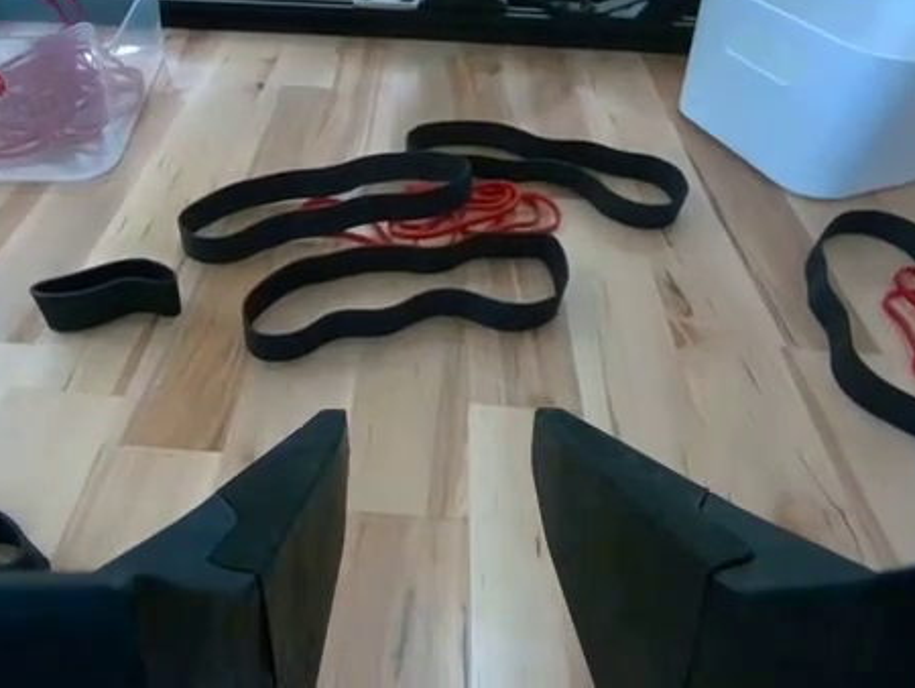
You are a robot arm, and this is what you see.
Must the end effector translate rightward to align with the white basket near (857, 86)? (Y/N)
Y
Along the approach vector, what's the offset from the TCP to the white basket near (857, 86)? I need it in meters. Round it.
0.23 meters
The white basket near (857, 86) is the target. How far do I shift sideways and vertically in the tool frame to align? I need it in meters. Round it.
right by 0.21 meters, up by 0.06 meters
